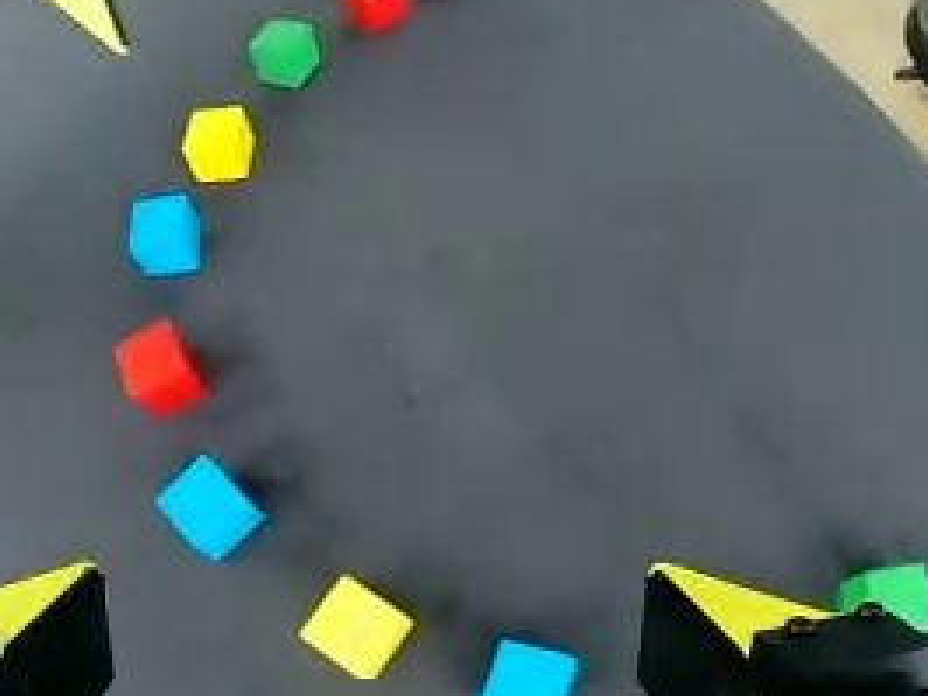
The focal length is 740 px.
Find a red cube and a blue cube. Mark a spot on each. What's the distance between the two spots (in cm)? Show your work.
Red cube: pixel (162, 379), depth ~ 32.9 cm
Blue cube: pixel (204, 501), depth ~ 29.7 cm
Gap in the image plane ~ 5.6 cm
Depth gap = 32.9 - 29.7 = 3.2 cm
Distance = sqrt(gap in the image plane**2 + depth gap**2) = sqrt(5.6**2 + 3.2**2) = 6.4 cm
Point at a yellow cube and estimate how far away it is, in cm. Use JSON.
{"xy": [358, 631], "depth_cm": 26.2}
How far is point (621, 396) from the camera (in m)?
0.326
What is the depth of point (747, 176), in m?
0.374
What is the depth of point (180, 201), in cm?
37.9
